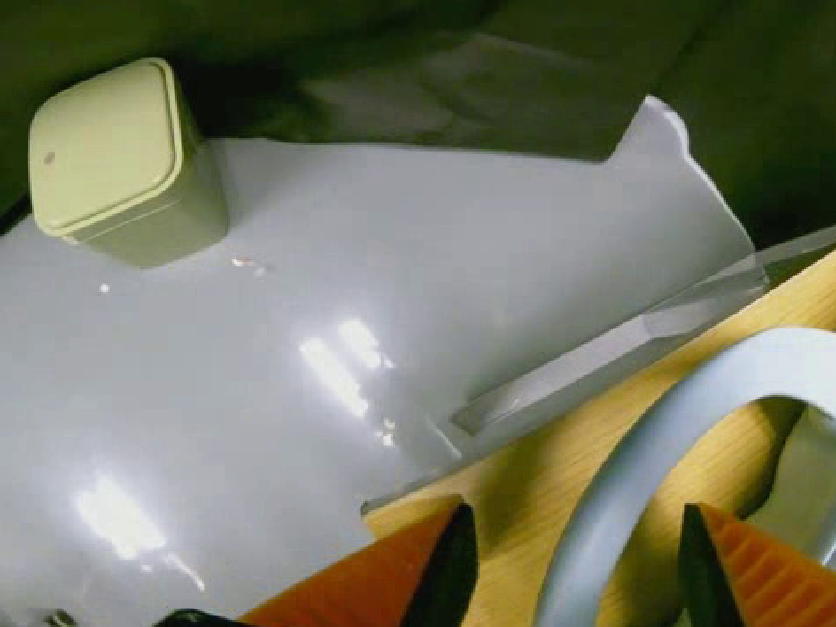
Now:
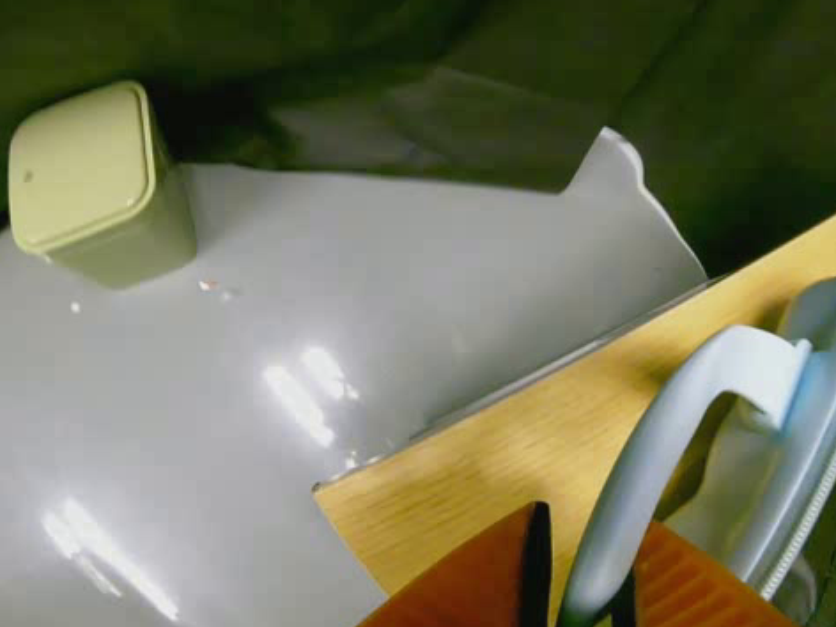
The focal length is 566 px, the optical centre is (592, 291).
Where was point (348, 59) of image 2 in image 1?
[381, 28]
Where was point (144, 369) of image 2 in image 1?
[176, 349]
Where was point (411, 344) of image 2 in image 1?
[452, 319]
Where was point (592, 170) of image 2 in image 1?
[636, 139]
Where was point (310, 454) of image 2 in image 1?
[346, 429]
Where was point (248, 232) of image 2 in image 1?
[282, 207]
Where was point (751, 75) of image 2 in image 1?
[801, 43]
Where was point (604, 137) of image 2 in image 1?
[648, 105]
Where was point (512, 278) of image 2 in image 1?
[555, 251]
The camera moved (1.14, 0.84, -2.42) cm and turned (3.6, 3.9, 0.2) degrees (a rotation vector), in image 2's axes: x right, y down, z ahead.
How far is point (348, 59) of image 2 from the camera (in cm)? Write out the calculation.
Match in image 1: (381, 28)
Lens distortion: too large to triangulate
Depth ~ 60.1 cm
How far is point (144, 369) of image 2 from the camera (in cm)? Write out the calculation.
Match in image 1: (176, 349)
Lens distortion: too large to triangulate
Depth ~ 66.6 cm
